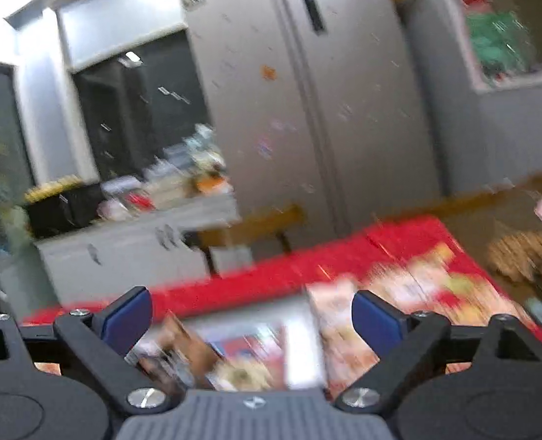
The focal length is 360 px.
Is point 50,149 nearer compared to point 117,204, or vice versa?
point 117,204

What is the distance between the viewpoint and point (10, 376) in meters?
0.052

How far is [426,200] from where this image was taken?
155.1 centimetres

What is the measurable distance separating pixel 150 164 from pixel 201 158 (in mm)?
479

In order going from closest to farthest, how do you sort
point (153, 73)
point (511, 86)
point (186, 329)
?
point (186, 329) < point (511, 86) < point (153, 73)

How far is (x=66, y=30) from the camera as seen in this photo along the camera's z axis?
2120 mm

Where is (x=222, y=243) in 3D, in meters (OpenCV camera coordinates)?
(-0.168, 0.081, 1.280)

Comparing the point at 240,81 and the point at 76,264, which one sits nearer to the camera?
the point at 240,81

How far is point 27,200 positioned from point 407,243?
88.83 inches

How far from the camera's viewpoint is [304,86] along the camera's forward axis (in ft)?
4.784

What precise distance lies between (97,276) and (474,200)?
2.023 m

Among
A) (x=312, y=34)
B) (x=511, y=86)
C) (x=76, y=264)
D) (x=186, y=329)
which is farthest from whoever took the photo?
(x=76, y=264)

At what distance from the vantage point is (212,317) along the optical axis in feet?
1.672

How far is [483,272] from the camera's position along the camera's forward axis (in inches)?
17.60

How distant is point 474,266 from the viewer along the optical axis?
0.471 m

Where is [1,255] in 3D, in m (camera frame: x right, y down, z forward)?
(-1.671, 0.242, 1.829)

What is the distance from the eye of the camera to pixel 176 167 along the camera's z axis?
2.149 meters

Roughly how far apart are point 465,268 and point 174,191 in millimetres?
1768

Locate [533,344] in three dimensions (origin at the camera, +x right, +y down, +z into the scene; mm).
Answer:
(63, 31, 68)

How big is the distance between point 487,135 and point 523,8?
0.516 metres

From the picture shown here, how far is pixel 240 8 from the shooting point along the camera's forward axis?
138.1 cm

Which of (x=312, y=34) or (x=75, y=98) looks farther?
(x=75, y=98)

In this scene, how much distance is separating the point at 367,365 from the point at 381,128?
1303mm
